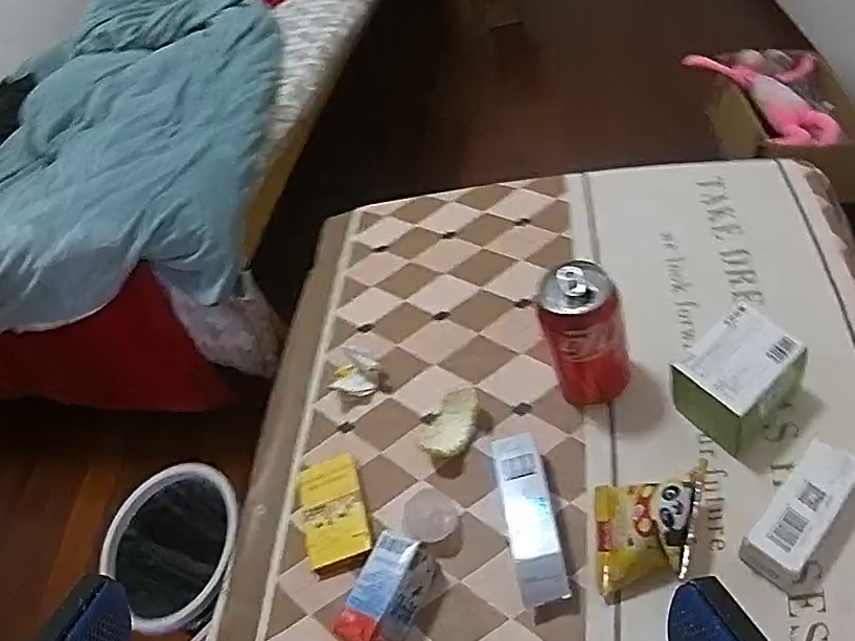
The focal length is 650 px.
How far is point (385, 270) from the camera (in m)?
0.715
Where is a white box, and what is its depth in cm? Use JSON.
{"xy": [803, 512], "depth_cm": 36.8}
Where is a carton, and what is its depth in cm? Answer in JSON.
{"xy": [390, 593], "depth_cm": 44.0}
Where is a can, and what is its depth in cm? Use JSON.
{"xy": [583, 334], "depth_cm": 44.5}
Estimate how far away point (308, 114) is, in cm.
113.1
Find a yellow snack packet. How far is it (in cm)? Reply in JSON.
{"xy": [649, 535], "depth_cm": 39.5}
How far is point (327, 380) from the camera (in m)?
0.649
